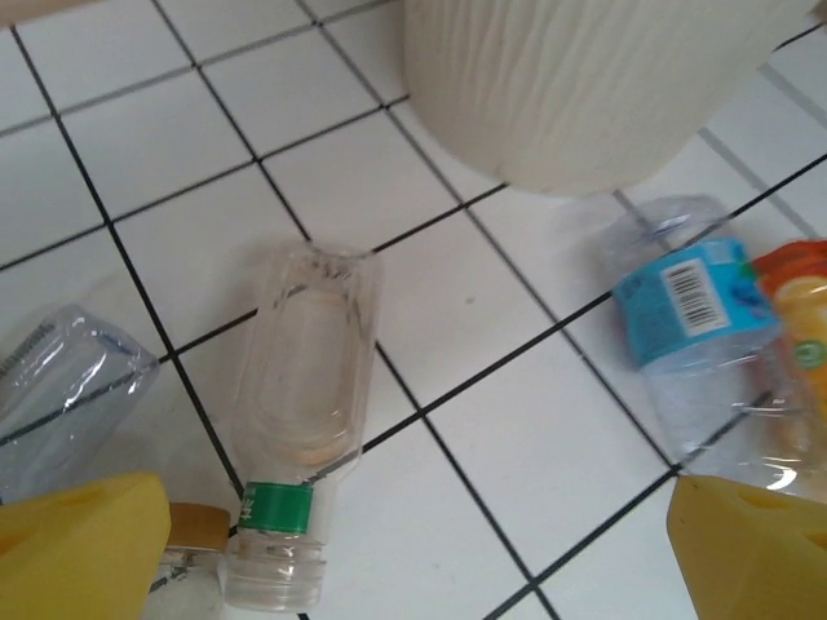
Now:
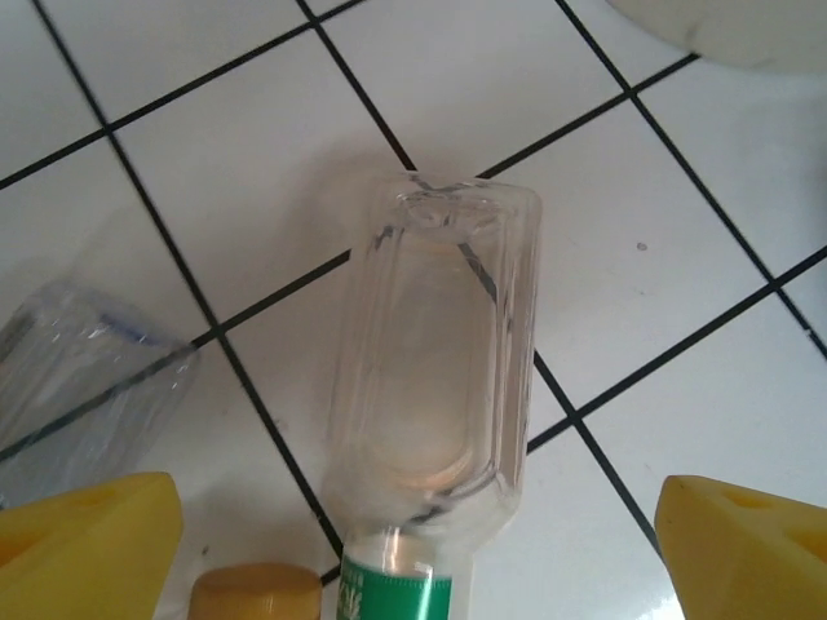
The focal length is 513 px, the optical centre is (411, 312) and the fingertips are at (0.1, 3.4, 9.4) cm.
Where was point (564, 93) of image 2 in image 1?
[419, 205]
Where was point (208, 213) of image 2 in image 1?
[173, 278]
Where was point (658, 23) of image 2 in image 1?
[480, 165]
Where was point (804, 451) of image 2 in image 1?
[579, 435]
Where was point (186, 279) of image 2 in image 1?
[154, 321]
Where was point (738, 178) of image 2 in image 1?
[534, 259]
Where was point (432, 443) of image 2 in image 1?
[308, 409]
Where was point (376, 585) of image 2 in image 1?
[263, 493]
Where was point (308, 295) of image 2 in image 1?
[236, 330]
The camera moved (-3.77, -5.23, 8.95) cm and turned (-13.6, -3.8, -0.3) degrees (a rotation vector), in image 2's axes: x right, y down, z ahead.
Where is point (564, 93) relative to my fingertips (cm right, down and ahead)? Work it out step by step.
Same point in image 1: (419, 205)
Lens distortion: small
Corrected for the turn = (419, 205) rotated by (13.6, 3.8, 0.3) degrees = (456, 68)
Disparity in x = 456 - 564 = -108 px
Pixels from centre = 456 - 411 = 45 px
Depth = (focal length × move right - pixels from centre × move ahead) / disparity = (513 × (-3.77) - 45 × 8.95) / (-108) = (-1934.01 - 402.75) / (-108) = -2336.76 / (-108) = 21.6 cm
Right of the camera = (x - centre x) × depth / focal length = (564 - 411) × 21.6 / 513 = 6.4 cm
Down from the camera = (y - centre y) × depth / focal length = (93 - 312) × 21.6 / 513 = -9.2 cm
Offset = (right, down, depth) - fingertips = (6.4, -9.2, 21.6) - (0.1, 3.4, 9.4) = (6.3, -12.6, 12.2) cm
Between the fingers? no
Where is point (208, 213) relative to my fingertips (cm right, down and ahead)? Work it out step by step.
Same point in image 1: (173, 278)
Lens distortion: small
Corrected for the turn = (173, 278) rotated by (13.6, 3.8, 0.3) degrees = (204, 153)
Disparity in y = 153 - 213 = -60 px
Pixels from centre = 153 - 312 = -159 px
Depth = (focal length × move down - pixels from centre × move ahead) / disparity = (513 × (-5.23) - (-159) × 8.95) / (-60) = (-2682.99 - (-1423.05)) / (-60) = -1259.94 / (-60) = 21.0 cm
Right of the camera = (x - centre x) × depth / focal length = (208 - 411) × 21.0 / 513 = -8.3 cm
Down from the camera = (y - centre y) × depth / focal length = (213 - 312) × 21.0 / 513 = -4.1 cm
Offset = (right, down, depth) - fingertips = (-8.3, -4.1, 21.0) - (0.1, 3.4, 9.4) = (-8.4, -7.5, 11.6) cm
Between the fingers? no
